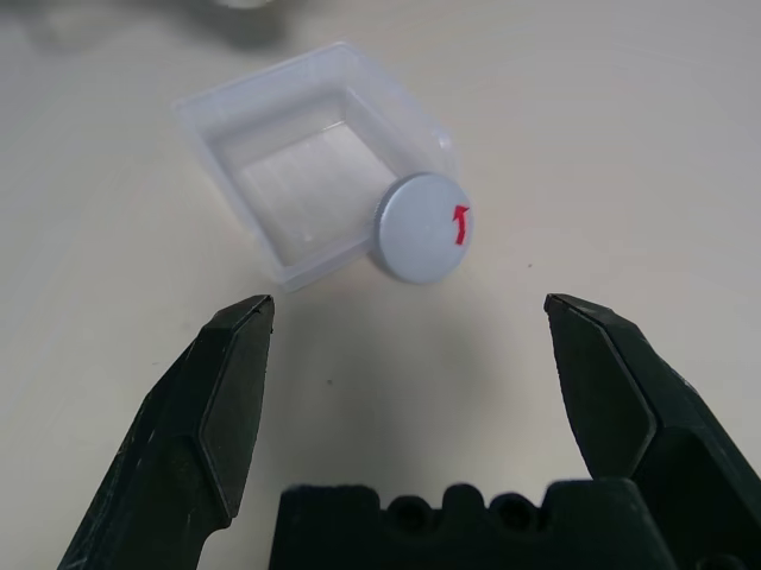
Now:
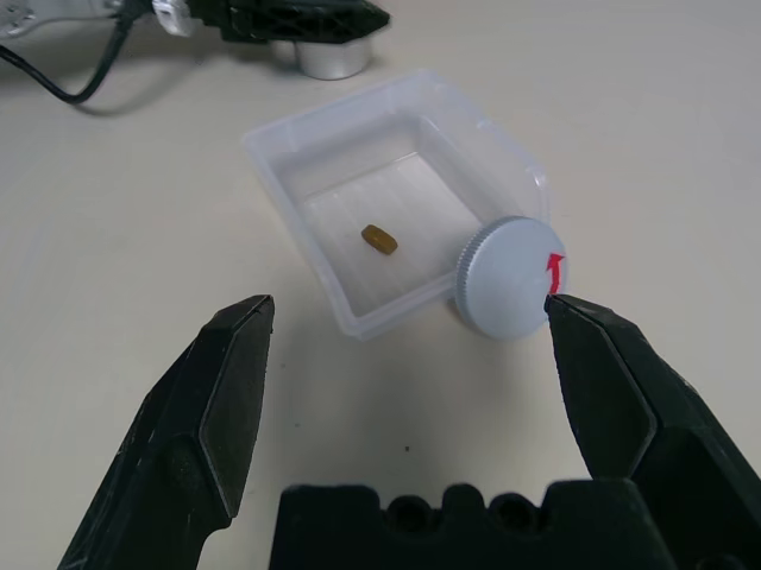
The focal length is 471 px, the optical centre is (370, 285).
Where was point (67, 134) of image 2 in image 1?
out of view
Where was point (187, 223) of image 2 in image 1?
[126, 193]
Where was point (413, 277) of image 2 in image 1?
[337, 231]
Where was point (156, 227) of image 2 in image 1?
[95, 198]
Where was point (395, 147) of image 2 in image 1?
[322, 117]
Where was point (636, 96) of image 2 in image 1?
[542, 67]
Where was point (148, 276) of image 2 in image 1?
[89, 242]
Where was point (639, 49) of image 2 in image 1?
[546, 24]
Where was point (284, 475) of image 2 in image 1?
hidden
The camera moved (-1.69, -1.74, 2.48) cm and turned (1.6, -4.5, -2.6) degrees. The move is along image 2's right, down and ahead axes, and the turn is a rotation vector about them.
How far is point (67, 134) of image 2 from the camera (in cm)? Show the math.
Match in image 1: out of view, so can't triangulate
Estimated depth: about 31.0 cm
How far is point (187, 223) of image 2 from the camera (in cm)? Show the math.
Match in image 1: (126, 193)
Lens distortion: small
Corrected for the turn = (126, 193) rotated by (-1.6, 4.5, 2.6) degrees = (176, 200)
Parallax in y = 200 - 223 = -23 px
Pixels from centre = 200 - 285 = -85 px
Depth = (focal length * move down - pixels from centre * move ahead) / parallax = (471 * (-1.74) - (-85) * 2.48) / (-23) = (-819.54 - (-210.8)) / (-23) = -608.74 / (-23) = 26.5 cm
